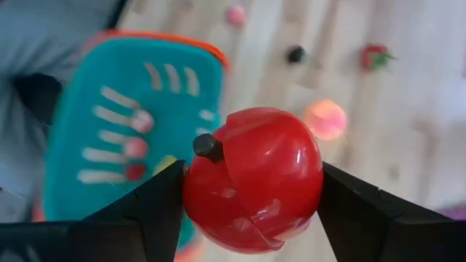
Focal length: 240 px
the red tomato aperture needed: 5.5 centimetres
the red tomato distance to camera: 8.0 centimetres
